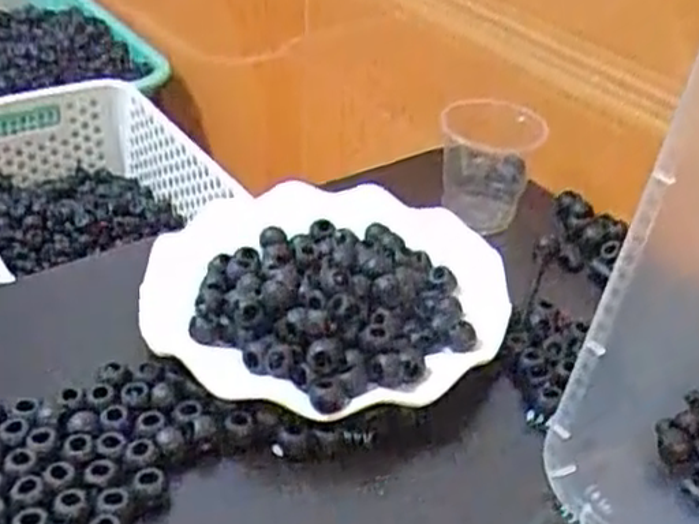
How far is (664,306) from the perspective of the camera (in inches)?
15.85

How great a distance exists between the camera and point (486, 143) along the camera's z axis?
1.815ft

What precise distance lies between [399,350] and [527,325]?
84 mm

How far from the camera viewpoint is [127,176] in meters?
0.997

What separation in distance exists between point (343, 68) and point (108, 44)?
0.272 m

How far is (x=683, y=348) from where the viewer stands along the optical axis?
41.5cm

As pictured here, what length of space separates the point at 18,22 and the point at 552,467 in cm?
108.0

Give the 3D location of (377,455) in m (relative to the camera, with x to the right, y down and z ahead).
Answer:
(0.013, 0.087, 0.412)

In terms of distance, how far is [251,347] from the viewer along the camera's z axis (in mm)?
432

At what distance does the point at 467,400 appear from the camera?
1.378 feet

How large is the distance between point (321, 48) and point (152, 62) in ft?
0.617

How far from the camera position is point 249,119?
3.868ft

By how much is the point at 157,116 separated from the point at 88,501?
1.908 ft

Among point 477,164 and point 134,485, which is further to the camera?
point 477,164

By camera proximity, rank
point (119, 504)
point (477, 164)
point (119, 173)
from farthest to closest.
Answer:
point (119, 173) → point (477, 164) → point (119, 504)

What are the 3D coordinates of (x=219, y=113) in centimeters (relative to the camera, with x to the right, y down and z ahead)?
(-16.6, -18.9, 117.7)

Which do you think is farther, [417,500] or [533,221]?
[533,221]

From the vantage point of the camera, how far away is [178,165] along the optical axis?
89.8 cm

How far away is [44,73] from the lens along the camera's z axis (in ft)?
3.704

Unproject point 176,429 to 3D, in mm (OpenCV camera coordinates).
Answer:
(-76, 73, 404)

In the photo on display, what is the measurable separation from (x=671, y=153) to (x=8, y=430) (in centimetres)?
29.2

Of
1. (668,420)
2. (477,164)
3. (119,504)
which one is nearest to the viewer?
(119,504)

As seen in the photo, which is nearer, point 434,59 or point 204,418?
point 204,418
